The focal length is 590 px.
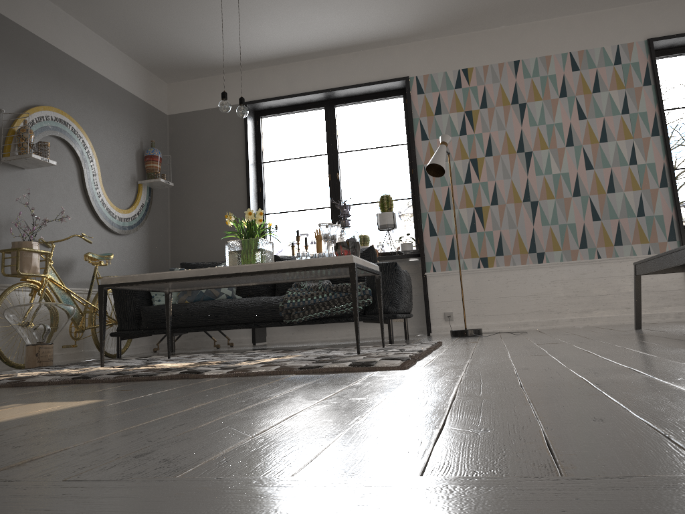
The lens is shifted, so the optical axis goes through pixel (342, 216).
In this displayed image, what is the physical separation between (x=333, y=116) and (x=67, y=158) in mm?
2735

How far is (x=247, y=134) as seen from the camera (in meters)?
6.43

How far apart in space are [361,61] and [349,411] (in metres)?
5.46

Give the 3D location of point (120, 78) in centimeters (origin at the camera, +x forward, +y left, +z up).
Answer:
(590, 222, 137)

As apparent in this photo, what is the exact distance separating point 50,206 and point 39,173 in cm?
28

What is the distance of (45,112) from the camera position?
4.76 meters

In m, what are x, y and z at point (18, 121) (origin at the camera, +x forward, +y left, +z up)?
(4.47, 2.45, 0.72)

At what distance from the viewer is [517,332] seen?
4.85m

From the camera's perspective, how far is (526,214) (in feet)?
18.5

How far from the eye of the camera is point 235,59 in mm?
6303

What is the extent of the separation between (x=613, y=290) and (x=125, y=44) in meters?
5.18

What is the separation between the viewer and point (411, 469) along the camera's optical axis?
730 millimetres

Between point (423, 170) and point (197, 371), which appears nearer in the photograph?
point (197, 371)

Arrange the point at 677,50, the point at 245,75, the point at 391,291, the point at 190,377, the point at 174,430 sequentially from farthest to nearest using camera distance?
1. the point at 245,75
2. the point at 677,50
3. the point at 391,291
4. the point at 190,377
5. the point at 174,430

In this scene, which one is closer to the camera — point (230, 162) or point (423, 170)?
point (423, 170)

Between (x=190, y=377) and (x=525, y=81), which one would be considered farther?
(x=525, y=81)

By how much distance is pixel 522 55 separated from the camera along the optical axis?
5880 millimetres

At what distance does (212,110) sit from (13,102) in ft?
7.87

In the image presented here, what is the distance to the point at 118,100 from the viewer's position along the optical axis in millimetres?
5830

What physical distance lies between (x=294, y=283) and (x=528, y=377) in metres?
3.09

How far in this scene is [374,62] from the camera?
625cm

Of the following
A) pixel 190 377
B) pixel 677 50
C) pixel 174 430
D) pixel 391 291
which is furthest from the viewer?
pixel 677 50

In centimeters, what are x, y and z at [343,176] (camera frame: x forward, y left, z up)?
(3875, -7, 263)
